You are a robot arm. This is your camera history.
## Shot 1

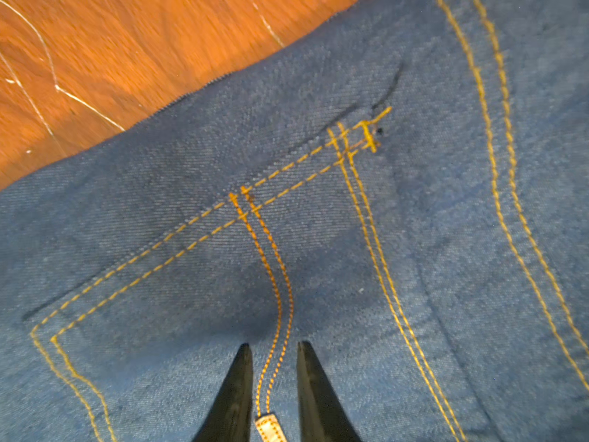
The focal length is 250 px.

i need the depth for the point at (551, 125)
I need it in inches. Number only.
4
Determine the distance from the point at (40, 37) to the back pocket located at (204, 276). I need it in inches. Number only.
5
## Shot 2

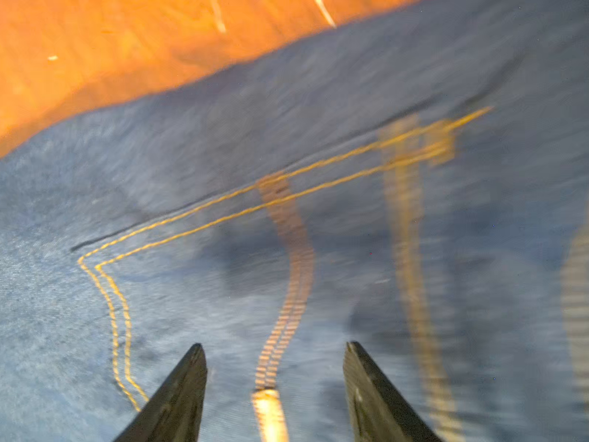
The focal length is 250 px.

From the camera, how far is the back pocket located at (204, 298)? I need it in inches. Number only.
5
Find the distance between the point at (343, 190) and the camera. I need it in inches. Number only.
4
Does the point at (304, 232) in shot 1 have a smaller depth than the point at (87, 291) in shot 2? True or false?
True.
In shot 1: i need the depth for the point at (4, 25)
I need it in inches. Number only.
4
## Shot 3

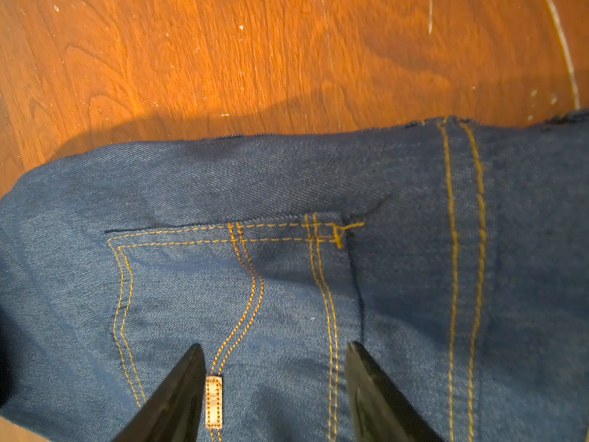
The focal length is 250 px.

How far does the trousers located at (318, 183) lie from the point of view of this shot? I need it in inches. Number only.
4
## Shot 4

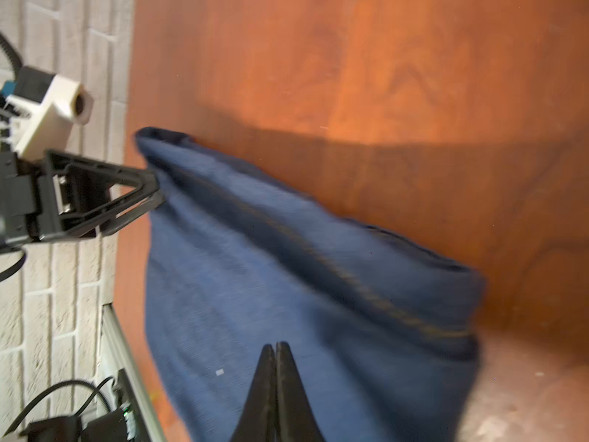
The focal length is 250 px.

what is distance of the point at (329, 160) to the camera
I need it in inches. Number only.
6
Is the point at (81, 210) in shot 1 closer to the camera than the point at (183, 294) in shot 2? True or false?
True.
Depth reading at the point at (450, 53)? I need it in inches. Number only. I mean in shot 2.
3
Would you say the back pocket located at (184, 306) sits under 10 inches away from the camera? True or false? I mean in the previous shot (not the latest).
True.
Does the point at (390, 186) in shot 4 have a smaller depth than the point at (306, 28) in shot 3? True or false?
False.
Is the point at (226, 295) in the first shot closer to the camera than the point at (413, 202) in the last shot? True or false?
True.
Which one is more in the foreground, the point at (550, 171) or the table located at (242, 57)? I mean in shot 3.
point at (550, 171)
